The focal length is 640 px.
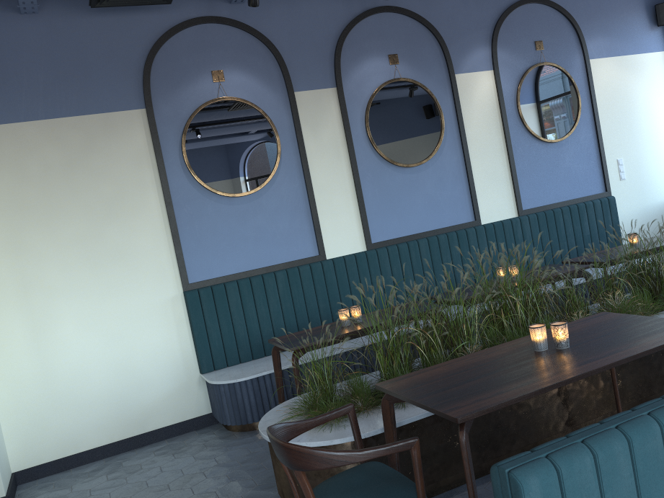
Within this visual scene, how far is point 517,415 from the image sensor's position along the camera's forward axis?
3.57 meters

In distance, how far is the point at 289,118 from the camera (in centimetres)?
570

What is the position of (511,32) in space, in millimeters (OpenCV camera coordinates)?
(1871, -2254, 6627)

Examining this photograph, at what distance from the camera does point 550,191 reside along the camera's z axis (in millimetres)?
6795

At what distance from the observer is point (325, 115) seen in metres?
5.83

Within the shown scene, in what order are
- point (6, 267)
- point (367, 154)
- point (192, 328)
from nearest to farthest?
point (6, 267)
point (192, 328)
point (367, 154)

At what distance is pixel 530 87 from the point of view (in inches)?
264

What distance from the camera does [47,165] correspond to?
4.95m

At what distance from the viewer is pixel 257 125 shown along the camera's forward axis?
557 centimetres

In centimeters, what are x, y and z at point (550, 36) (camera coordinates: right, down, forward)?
(235, -228, 682)

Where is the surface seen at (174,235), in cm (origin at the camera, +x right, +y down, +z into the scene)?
(-129, -11, 528)

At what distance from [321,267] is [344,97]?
159cm

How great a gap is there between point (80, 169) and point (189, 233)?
97 cm

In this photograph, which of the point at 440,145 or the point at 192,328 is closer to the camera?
the point at 192,328

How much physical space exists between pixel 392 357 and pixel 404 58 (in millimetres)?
3489

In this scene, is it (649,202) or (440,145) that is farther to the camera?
(649,202)

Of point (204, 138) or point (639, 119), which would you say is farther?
point (639, 119)

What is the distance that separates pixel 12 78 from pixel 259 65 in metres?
1.95

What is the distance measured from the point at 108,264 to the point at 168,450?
5.03ft

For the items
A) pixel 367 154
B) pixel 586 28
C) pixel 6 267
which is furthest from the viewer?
pixel 586 28

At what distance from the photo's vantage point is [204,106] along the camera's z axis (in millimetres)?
5386

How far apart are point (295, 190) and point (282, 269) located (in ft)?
2.33

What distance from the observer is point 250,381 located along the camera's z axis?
16.3 feet
